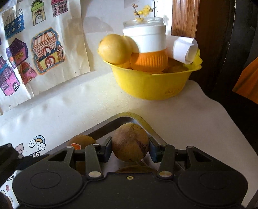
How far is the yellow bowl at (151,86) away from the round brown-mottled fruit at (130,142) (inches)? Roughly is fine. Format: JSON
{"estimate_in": 5}
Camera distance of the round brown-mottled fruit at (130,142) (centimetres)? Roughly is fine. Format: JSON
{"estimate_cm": 12}
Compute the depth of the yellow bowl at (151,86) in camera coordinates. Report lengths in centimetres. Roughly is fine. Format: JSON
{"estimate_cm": 20}
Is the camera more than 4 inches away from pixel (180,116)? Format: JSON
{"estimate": true}
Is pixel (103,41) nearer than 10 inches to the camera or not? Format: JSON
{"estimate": true}
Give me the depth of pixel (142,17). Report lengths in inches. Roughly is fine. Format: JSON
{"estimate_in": 8}
